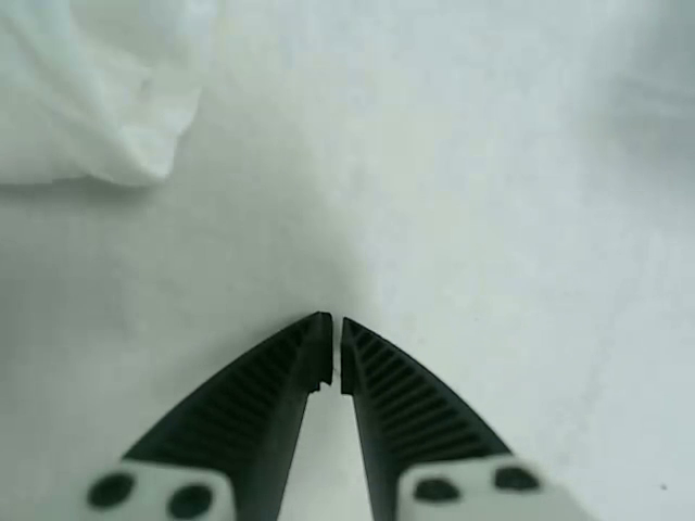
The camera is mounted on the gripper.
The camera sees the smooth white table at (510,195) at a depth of 4.7 inches.
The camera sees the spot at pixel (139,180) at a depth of 4.5 inches.
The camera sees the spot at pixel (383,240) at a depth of 4.7 inches.
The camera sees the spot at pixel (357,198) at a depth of 4.6 inches.
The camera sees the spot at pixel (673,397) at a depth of 5.1 inches.
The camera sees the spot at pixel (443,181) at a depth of 4.6 inches.
